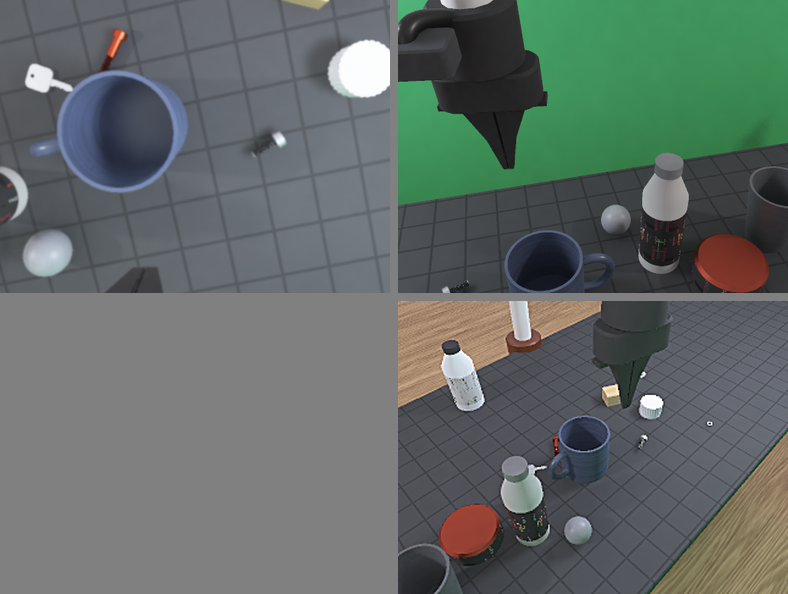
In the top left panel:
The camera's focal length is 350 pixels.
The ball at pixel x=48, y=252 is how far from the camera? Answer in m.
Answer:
Approximately 0.297 m.
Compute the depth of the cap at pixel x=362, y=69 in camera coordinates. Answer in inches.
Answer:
10.7 in or so.
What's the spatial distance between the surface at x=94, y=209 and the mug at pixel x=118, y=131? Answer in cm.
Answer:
About 7.8 cm apart.
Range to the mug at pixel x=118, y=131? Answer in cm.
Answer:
About 31.3 cm.
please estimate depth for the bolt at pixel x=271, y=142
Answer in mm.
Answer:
Close to 300 mm.
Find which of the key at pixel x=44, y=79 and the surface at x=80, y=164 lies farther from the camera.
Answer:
My answer is the key at pixel x=44, y=79.
